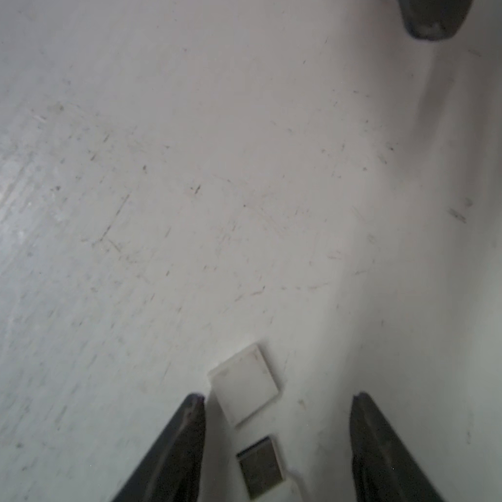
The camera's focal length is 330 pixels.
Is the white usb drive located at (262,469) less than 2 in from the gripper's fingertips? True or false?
True
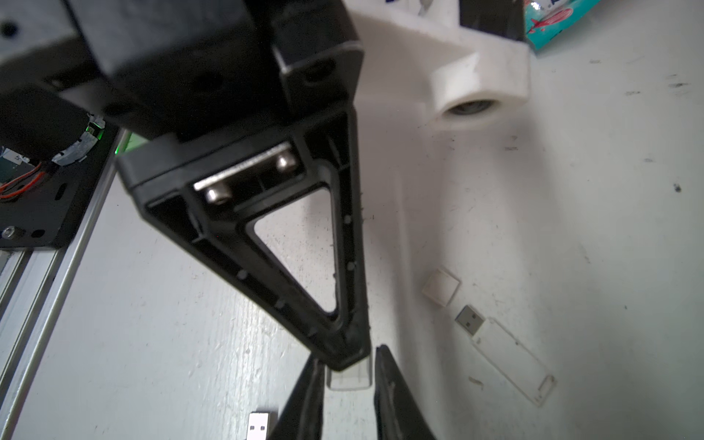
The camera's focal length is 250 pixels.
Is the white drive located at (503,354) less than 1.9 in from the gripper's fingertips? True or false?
False
